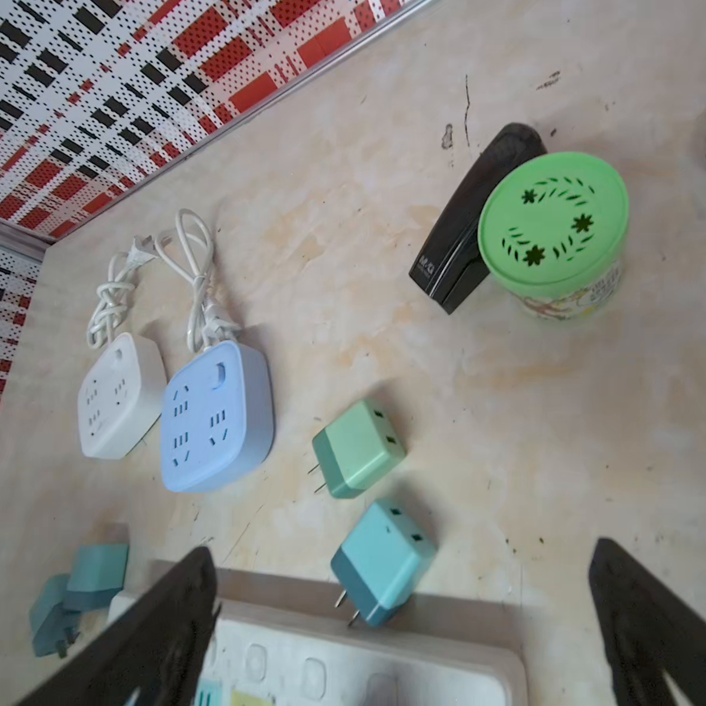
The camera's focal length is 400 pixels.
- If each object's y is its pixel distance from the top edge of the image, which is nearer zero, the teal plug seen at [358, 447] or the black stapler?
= the black stapler
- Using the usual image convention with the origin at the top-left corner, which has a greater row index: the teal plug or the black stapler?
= the teal plug
